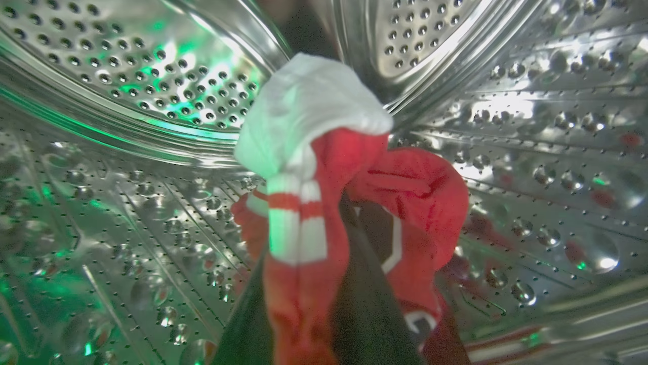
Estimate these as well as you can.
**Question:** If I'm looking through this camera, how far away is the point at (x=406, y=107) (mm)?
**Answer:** 314 mm

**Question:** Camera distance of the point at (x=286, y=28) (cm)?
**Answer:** 24.4 cm

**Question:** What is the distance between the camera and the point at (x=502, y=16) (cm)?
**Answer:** 24.5 cm

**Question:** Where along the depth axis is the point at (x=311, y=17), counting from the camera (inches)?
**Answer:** 9.3 in

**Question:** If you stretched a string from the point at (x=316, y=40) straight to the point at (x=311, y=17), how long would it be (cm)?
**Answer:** 2.2 cm

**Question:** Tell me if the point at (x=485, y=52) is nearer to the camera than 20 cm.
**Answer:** no

